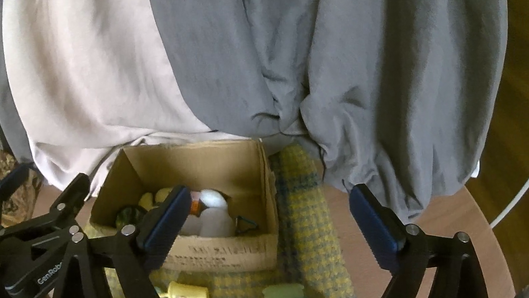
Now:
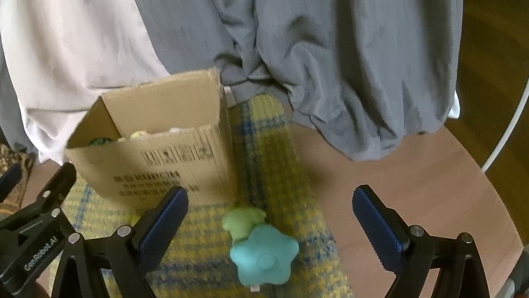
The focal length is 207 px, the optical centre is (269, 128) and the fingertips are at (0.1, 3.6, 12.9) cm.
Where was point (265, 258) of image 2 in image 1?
out of view
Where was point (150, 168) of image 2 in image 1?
[195, 255]
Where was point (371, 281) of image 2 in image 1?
out of view
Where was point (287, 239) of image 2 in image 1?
out of view
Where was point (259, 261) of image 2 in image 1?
out of view
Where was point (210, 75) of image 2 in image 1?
[252, 146]
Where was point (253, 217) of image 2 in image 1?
[295, 292]
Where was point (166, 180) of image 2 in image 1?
[210, 260]
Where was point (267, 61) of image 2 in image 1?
[307, 123]
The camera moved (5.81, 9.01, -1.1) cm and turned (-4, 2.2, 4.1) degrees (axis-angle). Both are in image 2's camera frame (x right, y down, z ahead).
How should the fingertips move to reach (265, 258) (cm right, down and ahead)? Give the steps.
In image 1: out of view, so can't triangulate
Depth by eye ≈ 19.4 cm
Right of the camera ≈ -0.4 cm
Down from the camera ≈ 14.3 cm
From the fingertips = (right, down, depth) - fingertips = (-0.4, 14.3, 19.4) - (0.1, 3.6, 12.9) = (-0.5, 10.7, 6.5) cm
Is that point where the fingertips would close? no
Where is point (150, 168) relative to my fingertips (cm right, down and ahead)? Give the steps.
In image 1: (195, 255)
Lens distortion: too large to triangulate
Depth by eye ≈ 21.6 cm
Right of the camera ≈ -14.2 cm
Down from the camera ≈ 4.8 cm
From the fingertips = (right, down, depth) - fingertips = (-14.2, 4.8, 21.6) - (0.1, 3.6, 12.9) = (-14.3, 1.2, 8.7) cm
Is that point where the fingertips would close? no
